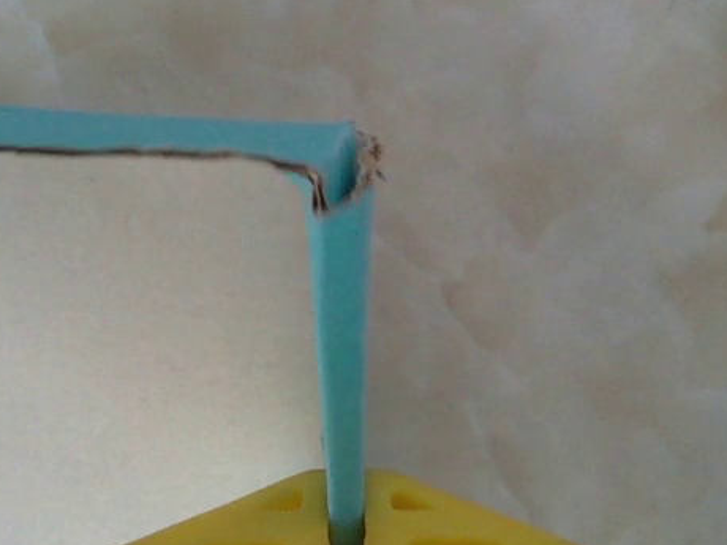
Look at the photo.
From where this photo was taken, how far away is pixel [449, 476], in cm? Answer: Looks like 14.3 centimetres.
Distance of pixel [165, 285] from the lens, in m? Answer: I'd say 0.155 metres.
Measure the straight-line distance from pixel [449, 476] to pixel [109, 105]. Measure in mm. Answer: Around 128 millimetres.
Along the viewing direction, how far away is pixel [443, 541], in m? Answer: 0.071 metres.
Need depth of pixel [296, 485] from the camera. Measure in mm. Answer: Its depth is about 84 millimetres.
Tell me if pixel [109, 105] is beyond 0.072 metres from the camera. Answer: yes
